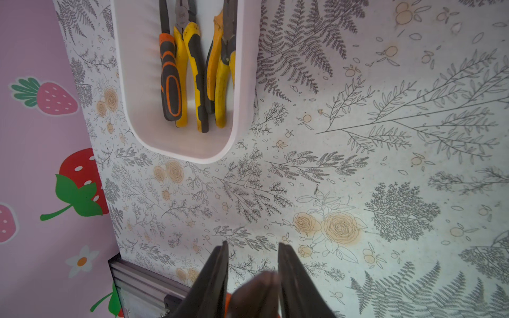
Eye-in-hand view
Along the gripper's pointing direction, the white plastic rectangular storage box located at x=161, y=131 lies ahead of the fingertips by 17 cm.
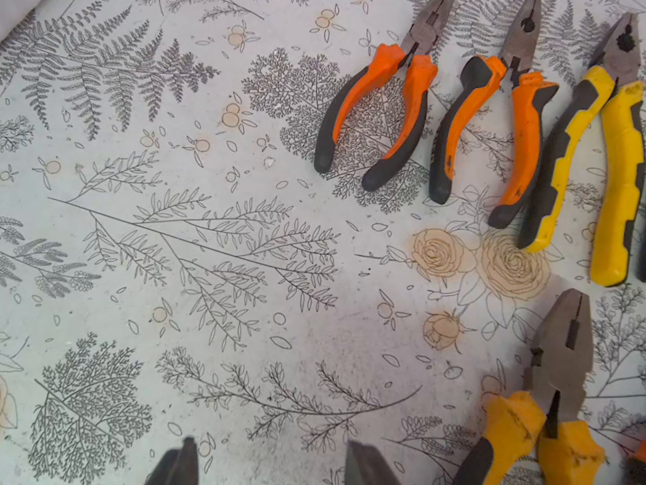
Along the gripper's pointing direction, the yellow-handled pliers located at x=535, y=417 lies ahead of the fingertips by 7 cm.
